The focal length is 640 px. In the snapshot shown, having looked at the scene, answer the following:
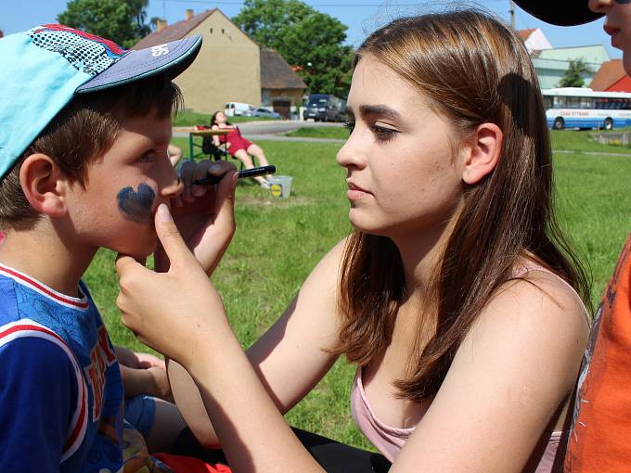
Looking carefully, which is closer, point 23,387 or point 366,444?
point 23,387

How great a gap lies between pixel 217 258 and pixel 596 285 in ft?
12.2

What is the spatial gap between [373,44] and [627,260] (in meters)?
0.89

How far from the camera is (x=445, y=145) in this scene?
162cm

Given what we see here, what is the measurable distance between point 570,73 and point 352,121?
60823 mm

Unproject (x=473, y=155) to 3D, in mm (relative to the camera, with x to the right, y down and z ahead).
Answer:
(405, -208, 1656)

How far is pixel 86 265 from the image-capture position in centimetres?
162

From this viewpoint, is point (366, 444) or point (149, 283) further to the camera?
point (366, 444)

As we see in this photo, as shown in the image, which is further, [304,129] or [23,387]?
[304,129]

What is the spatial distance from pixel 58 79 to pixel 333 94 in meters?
57.8

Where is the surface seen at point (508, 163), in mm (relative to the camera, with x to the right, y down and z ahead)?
(494, -186, 1652)

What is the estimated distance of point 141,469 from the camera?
1.67 metres

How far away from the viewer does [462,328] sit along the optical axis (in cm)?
157

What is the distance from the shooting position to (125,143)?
155 cm

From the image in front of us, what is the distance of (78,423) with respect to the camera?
1362 millimetres

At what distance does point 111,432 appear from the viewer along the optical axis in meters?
1.56

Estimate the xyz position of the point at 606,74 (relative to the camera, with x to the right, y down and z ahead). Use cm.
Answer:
(2583, -1439, 5767)

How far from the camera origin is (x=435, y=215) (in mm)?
1704

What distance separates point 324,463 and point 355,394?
274 mm

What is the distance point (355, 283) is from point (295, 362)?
0.30 meters

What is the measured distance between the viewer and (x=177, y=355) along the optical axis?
1453 millimetres

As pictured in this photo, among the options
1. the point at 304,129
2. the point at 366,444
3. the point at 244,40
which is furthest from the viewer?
the point at 244,40

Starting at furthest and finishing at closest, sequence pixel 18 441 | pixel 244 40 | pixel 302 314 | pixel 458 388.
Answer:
pixel 244 40, pixel 302 314, pixel 458 388, pixel 18 441
